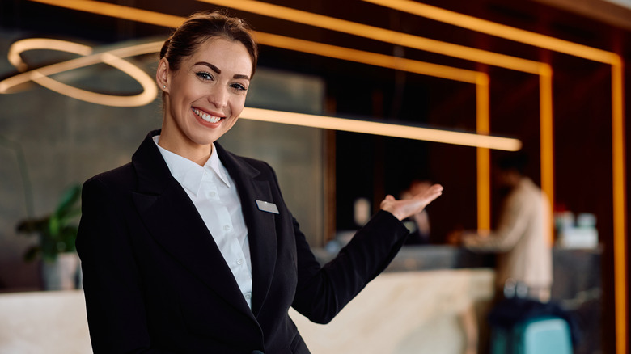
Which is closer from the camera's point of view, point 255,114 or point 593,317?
point 255,114

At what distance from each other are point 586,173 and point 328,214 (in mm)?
2578

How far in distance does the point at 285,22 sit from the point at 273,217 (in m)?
3.85

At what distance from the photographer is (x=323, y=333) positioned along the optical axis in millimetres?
3070

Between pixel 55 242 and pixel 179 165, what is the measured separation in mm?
1726

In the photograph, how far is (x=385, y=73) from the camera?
651cm

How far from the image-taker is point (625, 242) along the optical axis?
5.12m

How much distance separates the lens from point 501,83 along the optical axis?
6297 millimetres

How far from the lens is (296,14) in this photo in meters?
4.54

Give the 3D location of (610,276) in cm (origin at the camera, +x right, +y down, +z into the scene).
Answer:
(254, 86, 512)

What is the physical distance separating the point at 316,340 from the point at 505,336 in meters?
1.19

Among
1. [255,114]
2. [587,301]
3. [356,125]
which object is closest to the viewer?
[255,114]

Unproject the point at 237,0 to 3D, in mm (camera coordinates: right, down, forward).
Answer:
(-550, -1246, 4184)

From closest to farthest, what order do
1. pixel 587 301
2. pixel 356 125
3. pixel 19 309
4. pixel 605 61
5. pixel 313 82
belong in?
1. pixel 19 309
2. pixel 356 125
3. pixel 587 301
4. pixel 605 61
5. pixel 313 82

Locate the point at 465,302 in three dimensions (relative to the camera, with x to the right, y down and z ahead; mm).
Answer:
(924, 774, 3652)

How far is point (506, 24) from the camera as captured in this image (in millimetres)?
4406

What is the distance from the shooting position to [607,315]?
5.11 meters

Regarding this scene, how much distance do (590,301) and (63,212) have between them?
3.67 m

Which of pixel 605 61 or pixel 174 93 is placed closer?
pixel 174 93

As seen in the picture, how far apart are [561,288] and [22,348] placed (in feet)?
11.4

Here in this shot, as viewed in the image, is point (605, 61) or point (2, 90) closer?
point (2, 90)

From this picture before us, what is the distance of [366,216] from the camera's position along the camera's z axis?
6578 mm

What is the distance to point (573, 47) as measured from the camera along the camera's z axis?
16.4 ft
